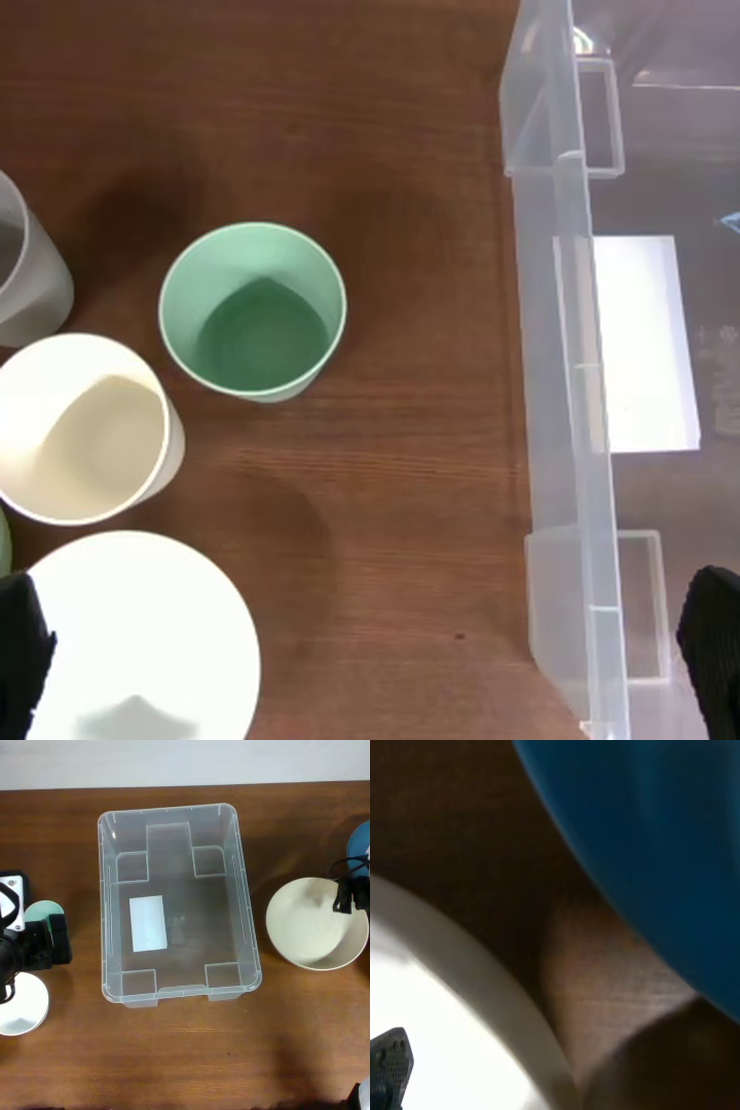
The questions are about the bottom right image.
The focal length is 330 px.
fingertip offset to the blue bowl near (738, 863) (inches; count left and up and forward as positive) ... [-1.8, 1.9, 0.8]
